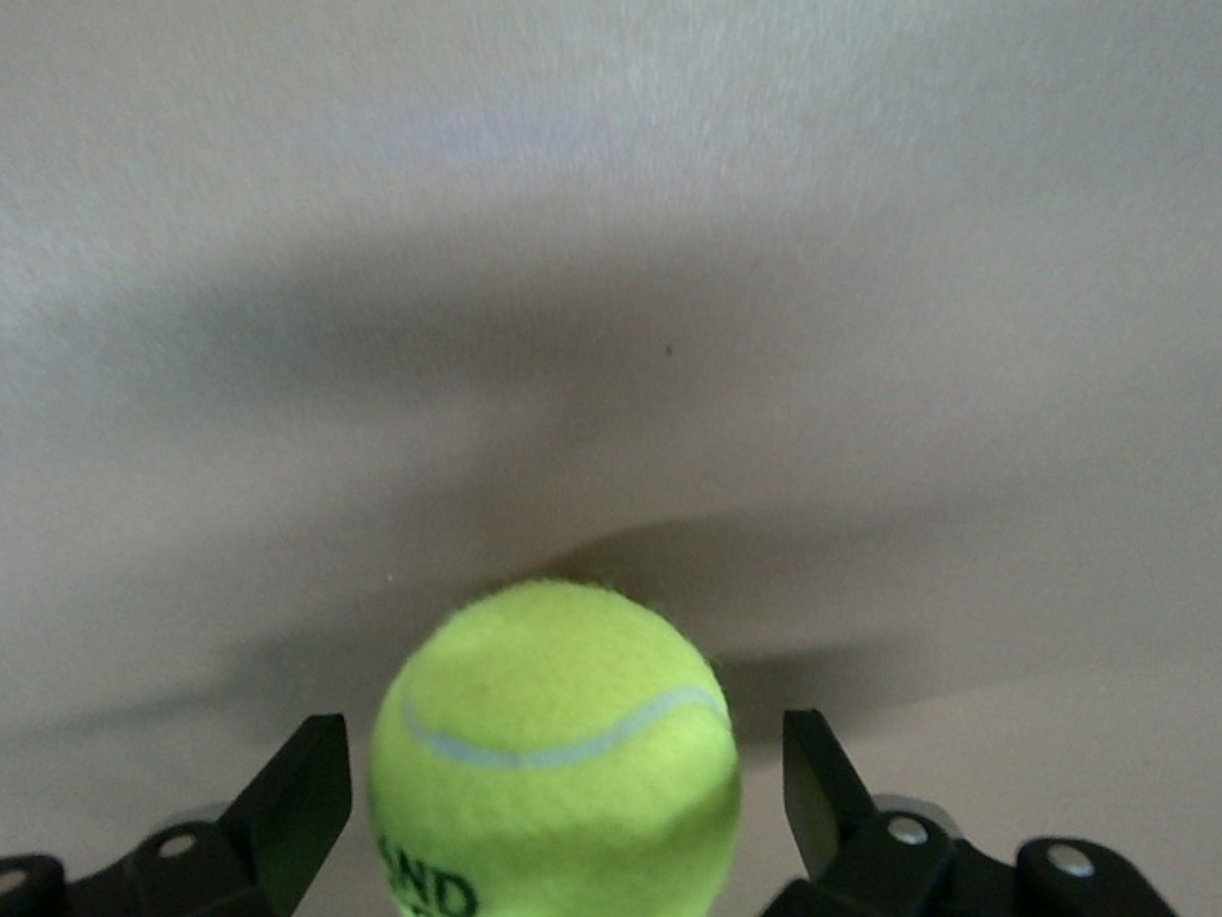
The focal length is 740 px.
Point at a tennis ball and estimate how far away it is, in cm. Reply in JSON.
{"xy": [554, 755], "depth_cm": 11.2}
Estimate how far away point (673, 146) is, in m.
0.13
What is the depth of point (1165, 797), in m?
0.18
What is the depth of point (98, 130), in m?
0.13
